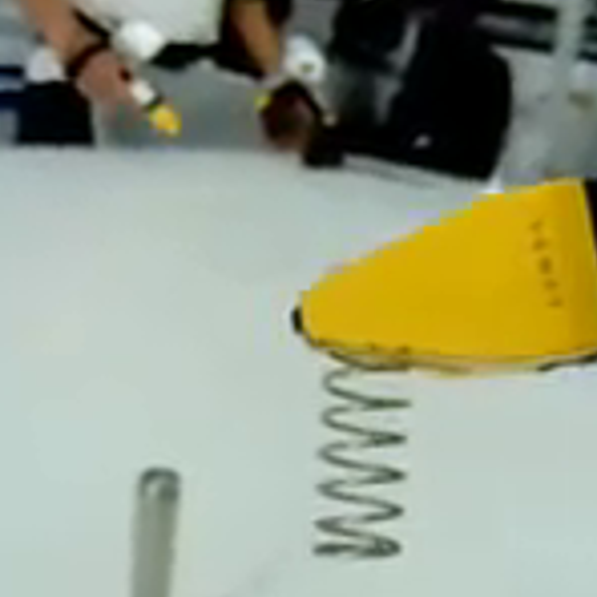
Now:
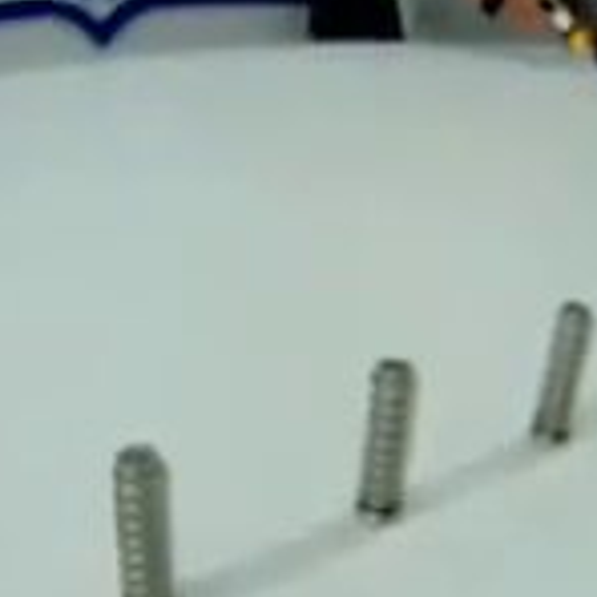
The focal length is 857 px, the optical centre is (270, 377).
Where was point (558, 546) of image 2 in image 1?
out of view
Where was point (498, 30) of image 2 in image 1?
[197, 135]
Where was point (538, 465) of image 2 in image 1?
out of view
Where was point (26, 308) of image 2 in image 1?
out of view
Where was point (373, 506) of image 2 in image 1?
out of view
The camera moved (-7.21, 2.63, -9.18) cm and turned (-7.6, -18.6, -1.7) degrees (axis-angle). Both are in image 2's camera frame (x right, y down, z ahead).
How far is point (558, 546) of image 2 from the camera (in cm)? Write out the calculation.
In image 1: out of view, so can't triangulate
Depth by eye ≈ 28.0 cm
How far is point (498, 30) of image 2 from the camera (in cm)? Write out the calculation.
In image 1: (197, 135)
Lens distortion: too large to triangulate
Depth by eye ≈ 155.6 cm
